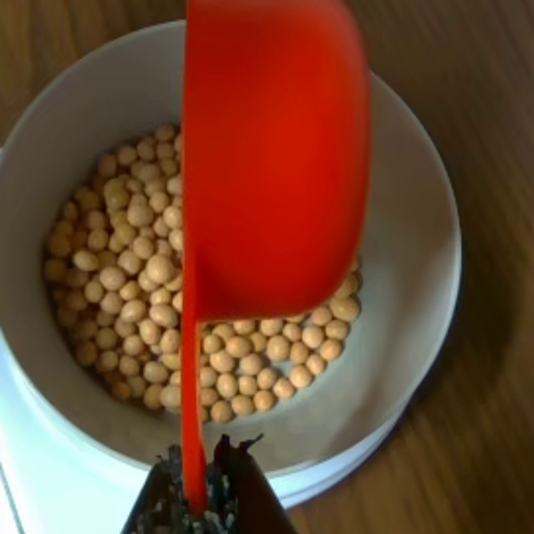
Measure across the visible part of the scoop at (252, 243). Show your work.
Real span ≈ 2.9 cm
Endpoints: (186, 243), (359, 244)
Apparent span = √((359 - 186)² + (244 - 243)²) = 173 px
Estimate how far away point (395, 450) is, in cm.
22.8
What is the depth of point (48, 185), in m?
0.182
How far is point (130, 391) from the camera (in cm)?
18.7
